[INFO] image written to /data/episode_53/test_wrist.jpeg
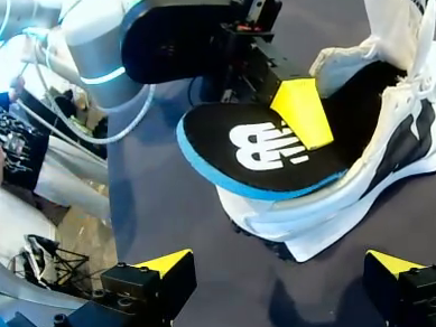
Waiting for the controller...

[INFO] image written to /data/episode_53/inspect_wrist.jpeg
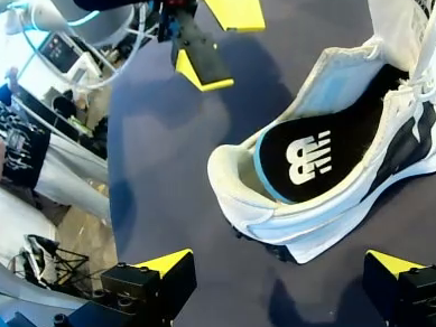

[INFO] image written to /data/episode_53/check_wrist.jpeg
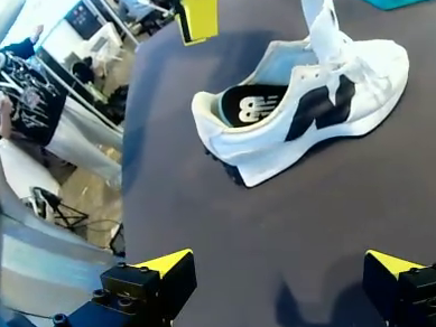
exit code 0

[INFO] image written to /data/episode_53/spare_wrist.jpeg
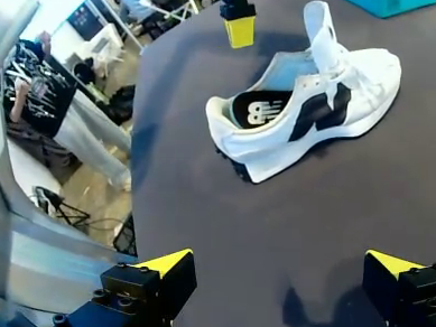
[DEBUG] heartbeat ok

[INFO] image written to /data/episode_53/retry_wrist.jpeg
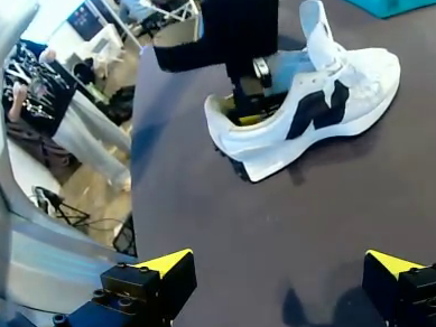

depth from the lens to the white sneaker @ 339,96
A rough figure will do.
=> About 25 centimeters.
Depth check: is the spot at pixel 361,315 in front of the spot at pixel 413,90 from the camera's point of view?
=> Yes.
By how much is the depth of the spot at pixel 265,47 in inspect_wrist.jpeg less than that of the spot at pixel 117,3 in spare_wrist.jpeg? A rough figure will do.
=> 318 centimeters.
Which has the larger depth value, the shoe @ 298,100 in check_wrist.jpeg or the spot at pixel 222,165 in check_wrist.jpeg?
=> The spot at pixel 222,165 in check_wrist.jpeg.
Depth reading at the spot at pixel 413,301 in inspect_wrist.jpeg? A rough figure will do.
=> About 5 centimeters.
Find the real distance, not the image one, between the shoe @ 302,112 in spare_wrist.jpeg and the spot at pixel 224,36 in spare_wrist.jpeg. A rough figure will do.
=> About 45 centimeters.
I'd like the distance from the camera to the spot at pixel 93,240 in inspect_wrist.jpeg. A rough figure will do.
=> About 182 centimeters.
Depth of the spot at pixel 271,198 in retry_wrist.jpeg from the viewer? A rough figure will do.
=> About 30 centimeters.
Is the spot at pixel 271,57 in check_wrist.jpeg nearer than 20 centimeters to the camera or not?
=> No.
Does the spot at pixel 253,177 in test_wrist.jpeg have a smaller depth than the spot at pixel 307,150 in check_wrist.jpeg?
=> Yes.
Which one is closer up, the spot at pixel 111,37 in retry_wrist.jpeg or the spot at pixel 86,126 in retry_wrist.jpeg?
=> The spot at pixel 86,126 in retry_wrist.jpeg.
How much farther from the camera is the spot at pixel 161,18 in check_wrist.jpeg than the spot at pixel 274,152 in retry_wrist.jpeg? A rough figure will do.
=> 240 centimeters.
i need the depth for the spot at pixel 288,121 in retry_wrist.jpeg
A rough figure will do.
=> About 25 centimeters.
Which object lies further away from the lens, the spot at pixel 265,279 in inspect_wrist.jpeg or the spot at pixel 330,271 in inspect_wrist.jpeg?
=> The spot at pixel 265,279 in inspect_wrist.jpeg.
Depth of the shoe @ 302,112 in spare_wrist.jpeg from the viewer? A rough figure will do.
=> About 25 centimeters.
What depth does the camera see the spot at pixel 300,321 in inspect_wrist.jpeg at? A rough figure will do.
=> About 16 centimeters.
